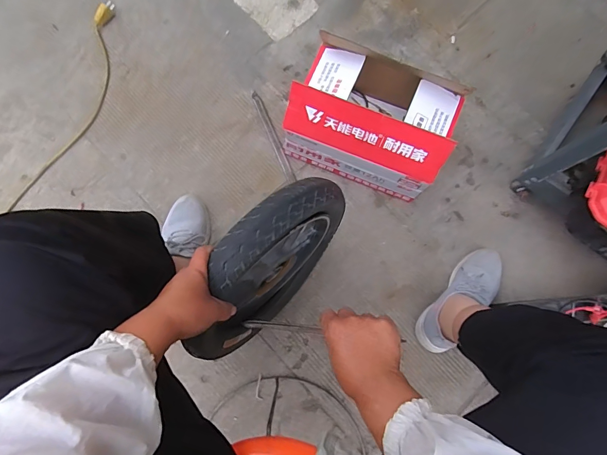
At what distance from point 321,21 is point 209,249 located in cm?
75.3

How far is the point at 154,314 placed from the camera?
384 millimetres

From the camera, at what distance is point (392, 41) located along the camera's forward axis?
95.2 centimetres

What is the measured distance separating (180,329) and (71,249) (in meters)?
0.131

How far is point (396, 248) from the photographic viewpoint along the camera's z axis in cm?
84.6

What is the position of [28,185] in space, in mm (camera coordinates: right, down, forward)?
(-615, -94, 852)

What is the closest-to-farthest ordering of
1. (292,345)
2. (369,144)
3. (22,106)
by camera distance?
(369,144) < (292,345) < (22,106)

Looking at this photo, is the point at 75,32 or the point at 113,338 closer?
the point at 113,338

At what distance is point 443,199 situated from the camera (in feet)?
2.866

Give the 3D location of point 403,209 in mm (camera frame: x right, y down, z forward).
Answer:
(228, -42, 870)

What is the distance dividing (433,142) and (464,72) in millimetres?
381

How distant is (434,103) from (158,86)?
637 millimetres

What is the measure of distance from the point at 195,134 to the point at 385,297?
568mm

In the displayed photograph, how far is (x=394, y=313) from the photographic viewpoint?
813 millimetres

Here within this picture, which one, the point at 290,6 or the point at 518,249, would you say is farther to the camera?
the point at 290,6

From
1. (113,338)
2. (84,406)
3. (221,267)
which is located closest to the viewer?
(84,406)

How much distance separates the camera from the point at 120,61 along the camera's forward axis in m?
0.928

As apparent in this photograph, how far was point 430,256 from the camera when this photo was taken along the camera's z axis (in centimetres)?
84.5

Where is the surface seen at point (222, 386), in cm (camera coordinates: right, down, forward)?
(-16.4, 32.2, 77.1)

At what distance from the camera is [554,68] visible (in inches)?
37.80

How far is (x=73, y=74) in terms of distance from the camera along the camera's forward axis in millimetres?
919

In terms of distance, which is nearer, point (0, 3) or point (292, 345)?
point (292, 345)

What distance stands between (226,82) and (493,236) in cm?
71.8
